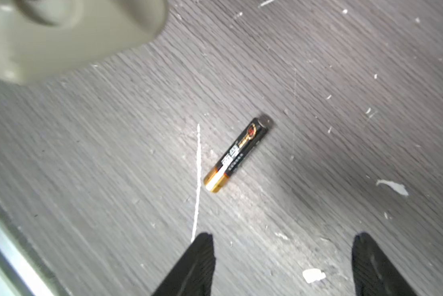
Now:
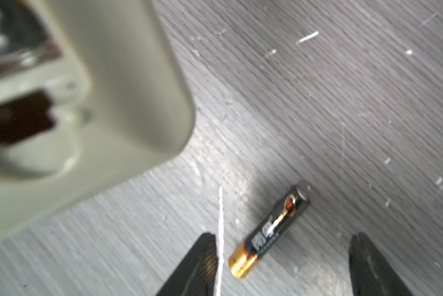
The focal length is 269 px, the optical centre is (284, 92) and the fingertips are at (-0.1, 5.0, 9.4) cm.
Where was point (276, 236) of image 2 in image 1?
[240, 156]
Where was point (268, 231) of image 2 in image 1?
[234, 152]
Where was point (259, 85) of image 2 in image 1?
[229, 41]
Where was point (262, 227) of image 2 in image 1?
[230, 150]
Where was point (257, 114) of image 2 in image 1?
[227, 64]
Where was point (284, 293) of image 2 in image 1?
[249, 207]
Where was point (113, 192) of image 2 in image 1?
[110, 131]
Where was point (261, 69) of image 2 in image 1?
[230, 28]
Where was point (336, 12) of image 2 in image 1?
out of view
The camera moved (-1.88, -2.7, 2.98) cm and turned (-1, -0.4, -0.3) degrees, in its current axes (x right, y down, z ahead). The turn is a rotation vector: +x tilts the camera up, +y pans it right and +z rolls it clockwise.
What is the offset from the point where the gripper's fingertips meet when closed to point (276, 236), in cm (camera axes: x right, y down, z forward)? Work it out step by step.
Match in image 1: (240, 156)
Lens distortion: small
Corrected for the turn = (240, 156) rotated by (1, 0.4, 0.3) degrees = (242, 151)
Disparity in y = 151 - 236 = -85 px
Pixels from centre = 151 - 92 = 59 px
Depth = (focal length × move down - pixels from centre × move ahead) / disparity = (269 × (-2.7) - 59 × 2.98) / (-85) = (-726.3 - 175.82) / (-85) = -902.12 / (-85) = 10.6 cm
Right of the camera ≈ -0.3 cm
Down from the camera ≈ 5.3 cm
From the fingertips = (right, down, depth) - fingertips = (-0.3, 5.3, 10.6) - (-0.1, 5.0, 9.4) = (-0.2, 0.3, 1.2) cm
Between the fingers? maybe
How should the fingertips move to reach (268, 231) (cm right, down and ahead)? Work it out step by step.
Match in image 1: (234, 152)
Lens distortion: small
Corrected for the turn = (234, 152) rotated by (1, 0.4, 0.3) degrees = (236, 147)
Disparity in y = 147 - 231 = -84 px
Pixels from centre = 147 - 92 = 55 px
Depth = (focal length × move down - pixels from centre × move ahead) / disparity = (269 × (-2.7) - 55 × 2.98) / (-84) = (-726.3 - 163.9) / (-84) = -890.2 / (-84) = 10.6 cm
Right of the camera ≈ -0.6 cm
Down from the camera ≈ 5.1 cm
From the fingertips = (right, down, depth) - fingertips = (-0.6, 5.1, 10.6) - (-0.1, 5.0, 9.4) = (-0.5, 0.1, 1.2) cm
Between the fingers? maybe
